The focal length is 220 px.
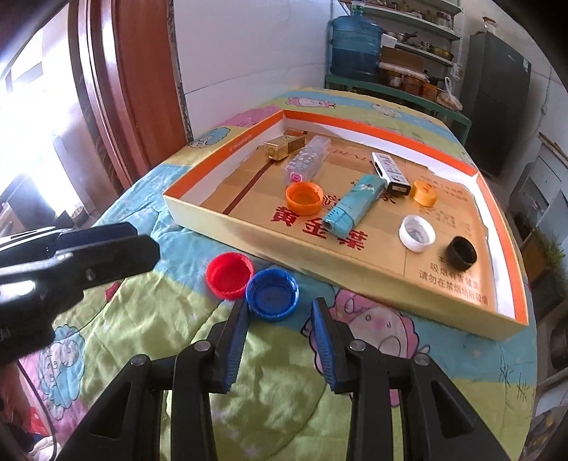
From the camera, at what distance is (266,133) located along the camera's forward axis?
0.830ft

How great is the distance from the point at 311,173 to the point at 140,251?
15.8 cm

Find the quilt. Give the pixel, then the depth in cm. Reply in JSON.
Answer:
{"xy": [142, 319], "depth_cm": 11.9}

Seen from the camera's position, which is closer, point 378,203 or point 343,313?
point 343,313

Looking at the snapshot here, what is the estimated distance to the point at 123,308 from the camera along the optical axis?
0.402 ft

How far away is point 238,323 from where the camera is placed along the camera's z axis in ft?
0.32

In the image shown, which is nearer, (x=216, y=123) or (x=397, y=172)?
(x=397, y=172)

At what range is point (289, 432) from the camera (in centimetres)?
8.2

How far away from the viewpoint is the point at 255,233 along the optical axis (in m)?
0.13

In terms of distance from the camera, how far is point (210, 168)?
187mm

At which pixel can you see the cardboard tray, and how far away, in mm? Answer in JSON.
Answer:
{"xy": [319, 262], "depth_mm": 121}

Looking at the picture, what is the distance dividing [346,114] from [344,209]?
328mm

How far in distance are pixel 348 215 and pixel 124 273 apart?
0.15 metres

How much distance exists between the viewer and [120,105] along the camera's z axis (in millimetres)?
177

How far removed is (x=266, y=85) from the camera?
42.3 cm

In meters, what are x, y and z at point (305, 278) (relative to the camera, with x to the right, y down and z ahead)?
(0.015, 0.020, 0.140)

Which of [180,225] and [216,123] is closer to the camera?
[180,225]

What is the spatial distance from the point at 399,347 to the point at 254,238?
111mm

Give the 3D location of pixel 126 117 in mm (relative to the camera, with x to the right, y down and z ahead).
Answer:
(-204, -170, 192)
